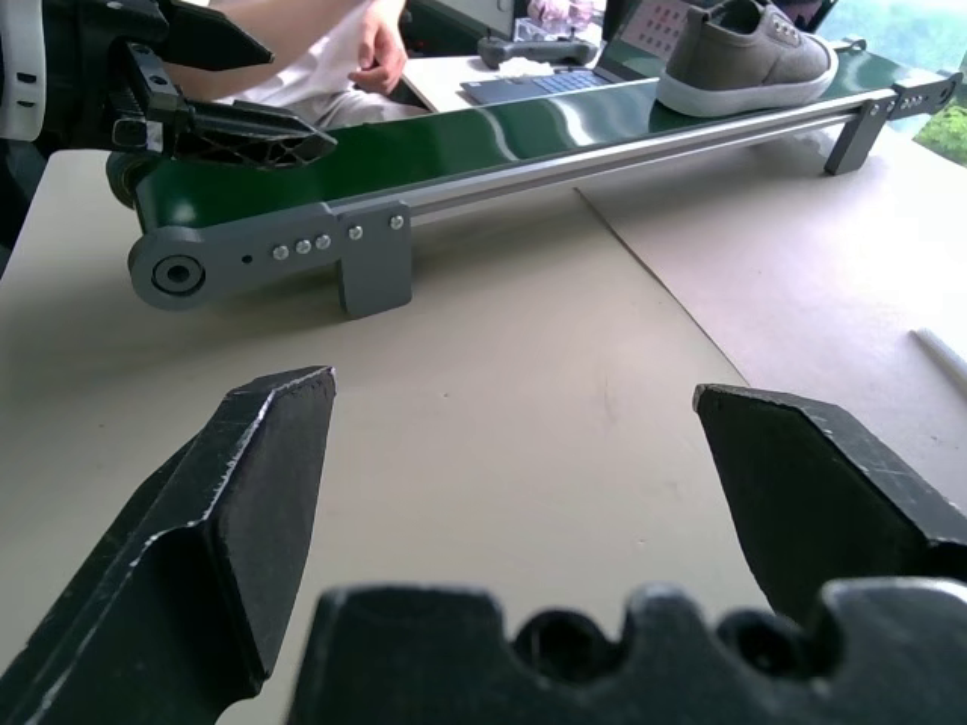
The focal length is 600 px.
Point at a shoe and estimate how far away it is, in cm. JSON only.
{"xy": [741, 59], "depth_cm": 38.6}
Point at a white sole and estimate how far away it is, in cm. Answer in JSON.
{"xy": [692, 101], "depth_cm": 40.8}
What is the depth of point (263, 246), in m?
0.274
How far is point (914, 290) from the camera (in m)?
0.406
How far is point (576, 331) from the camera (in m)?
0.355
